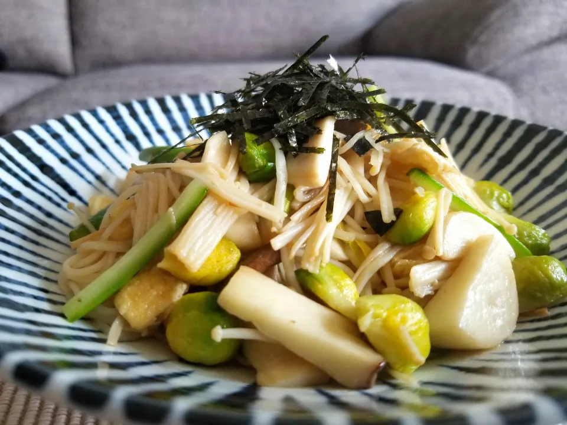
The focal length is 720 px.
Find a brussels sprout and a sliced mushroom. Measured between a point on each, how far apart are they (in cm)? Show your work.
Brussels sprout: pixel (208, 268), depth ≈ 22.5 cm
Sliced mushroom: pixel (302, 327), depth ≈ 21.0 cm
Difference in the image plane ≈ 3.3 cm
Depth difference = 22.5 - 21.0 = 1.5 cm
Distance = sqrt(difference in the image plane^2 + depth difference^2) = sqrt(3.3^2 + 1.5^2) = 3.6 cm
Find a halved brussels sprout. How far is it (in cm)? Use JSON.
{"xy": [199, 329], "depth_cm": 21.7}
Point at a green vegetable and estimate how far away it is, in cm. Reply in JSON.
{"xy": [136, 255], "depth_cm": 23.1}
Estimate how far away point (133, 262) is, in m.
0.231
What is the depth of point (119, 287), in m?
0.230
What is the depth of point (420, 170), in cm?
26.0
